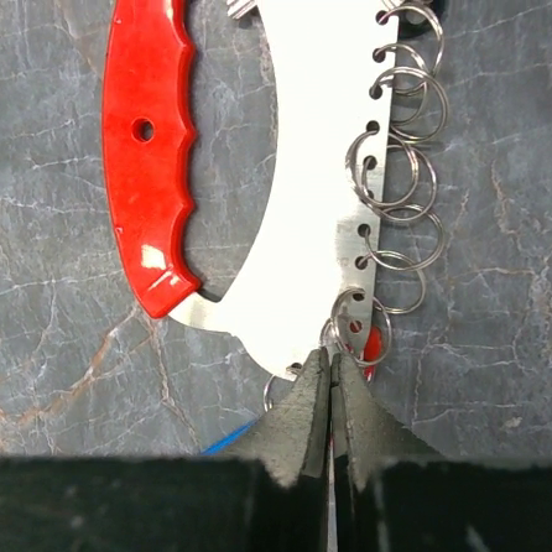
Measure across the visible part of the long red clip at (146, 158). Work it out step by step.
Real span ≈ 2.8 cm
Opposite edges: (103, 160), (190, 157)
Apparent span = √((190 − 103)² + (160 − 157)²) = 87 px
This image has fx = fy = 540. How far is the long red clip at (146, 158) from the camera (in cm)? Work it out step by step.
Distance = focal length × real span / apparent span = 540 × 2.8 / 87 = 17.4 cm
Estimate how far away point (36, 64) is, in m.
0.168
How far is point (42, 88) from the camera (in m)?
0.169
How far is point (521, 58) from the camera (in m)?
0.156
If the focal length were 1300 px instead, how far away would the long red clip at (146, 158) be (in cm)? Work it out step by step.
Distance = focal length × real span / apparent span = 1300 × 2.8 / 87 = 41.8 cm
